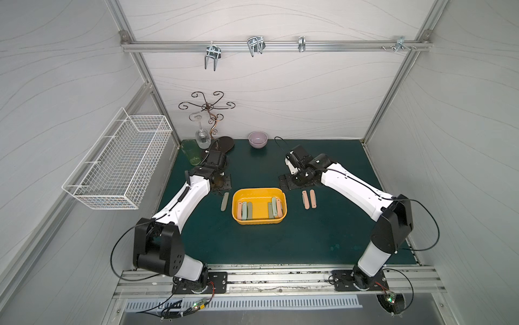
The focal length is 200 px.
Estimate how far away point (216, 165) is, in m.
0.674
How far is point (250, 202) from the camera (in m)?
0.966
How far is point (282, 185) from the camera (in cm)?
76.0
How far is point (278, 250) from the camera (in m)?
0.830
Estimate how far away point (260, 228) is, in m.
0.895
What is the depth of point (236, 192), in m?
0.935
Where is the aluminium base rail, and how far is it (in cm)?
(310, 279), 76.8 cm
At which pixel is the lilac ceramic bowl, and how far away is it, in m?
(257, 140), 1.207 m
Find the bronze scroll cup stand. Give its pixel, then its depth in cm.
(220, 145), 119.4 cm
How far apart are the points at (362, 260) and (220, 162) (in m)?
0.571
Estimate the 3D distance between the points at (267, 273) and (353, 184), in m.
0.514
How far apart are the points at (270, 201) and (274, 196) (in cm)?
3.8
